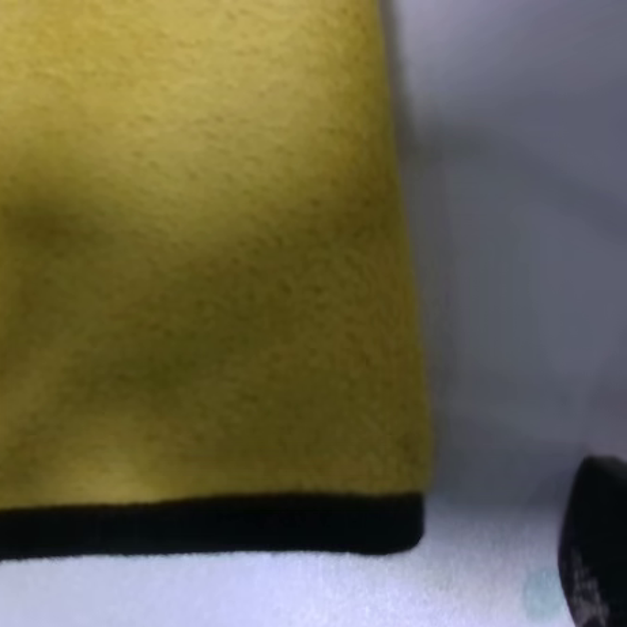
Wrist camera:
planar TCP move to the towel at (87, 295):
21 mm to the left and 30 mm up
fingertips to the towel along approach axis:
21 mm
